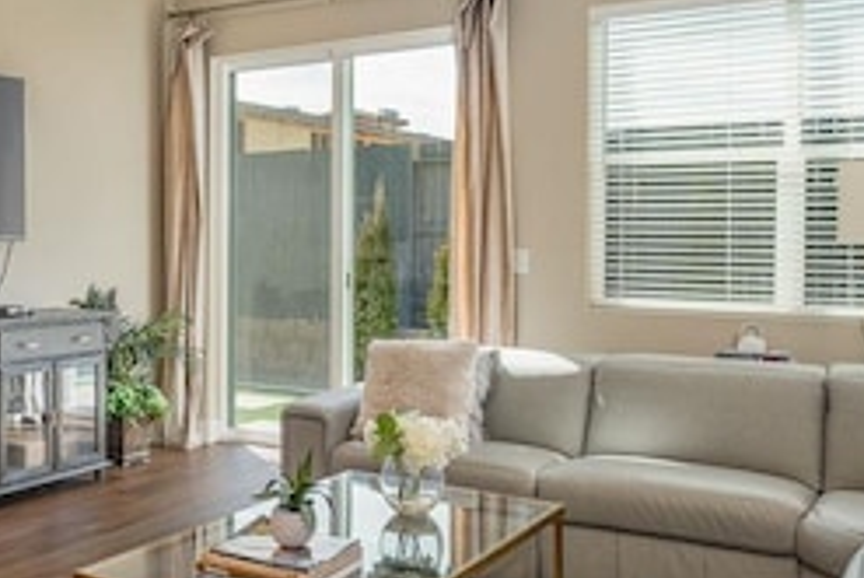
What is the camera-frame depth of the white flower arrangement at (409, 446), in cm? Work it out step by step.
Opposite edges: (364, 434), (467, 449)
Physical size across the view: about 27.0 cm
Size in the image = sqrt((467 - 364)^2 + (449 - 434)^2) = 104 px
Focal length: about 1000 px
Distance = focal length * physical size / size in the image = 1000 * 27.0 / 104 = 259.6 cm
